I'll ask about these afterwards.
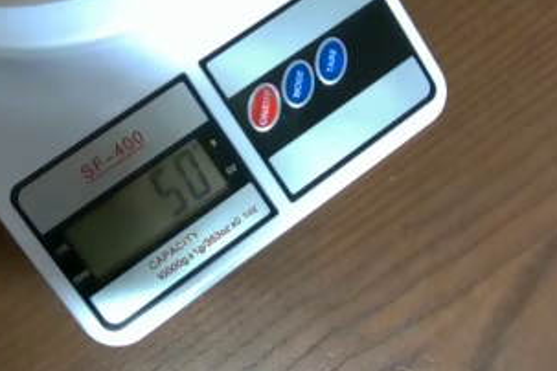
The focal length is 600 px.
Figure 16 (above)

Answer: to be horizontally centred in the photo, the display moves right.
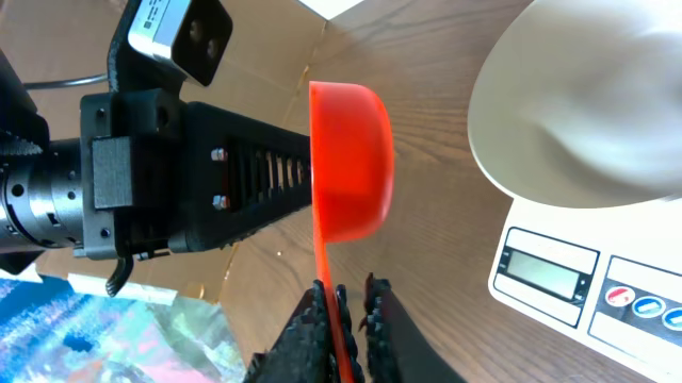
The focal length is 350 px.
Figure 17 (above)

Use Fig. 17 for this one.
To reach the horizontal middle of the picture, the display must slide left.
